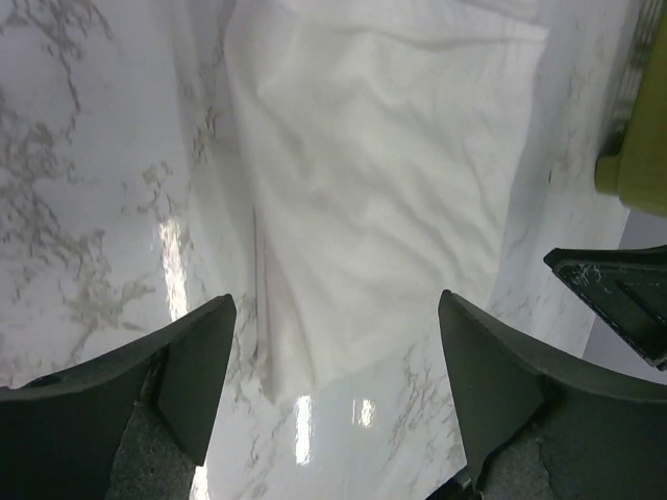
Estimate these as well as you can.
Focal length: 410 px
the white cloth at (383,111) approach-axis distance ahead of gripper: 132 mm
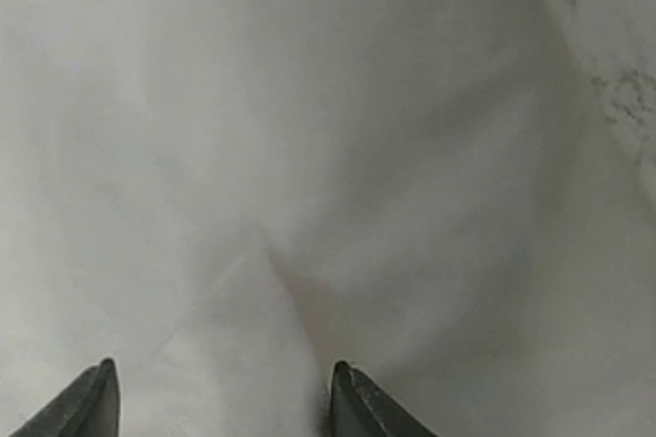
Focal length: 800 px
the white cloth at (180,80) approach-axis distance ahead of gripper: 59 mm
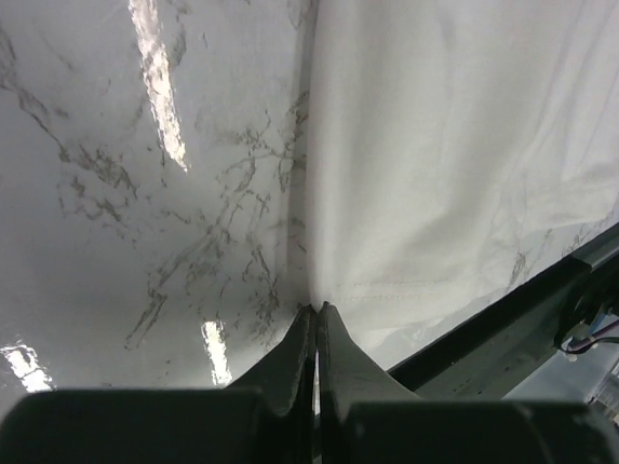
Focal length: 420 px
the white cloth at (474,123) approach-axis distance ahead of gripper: 54 mm
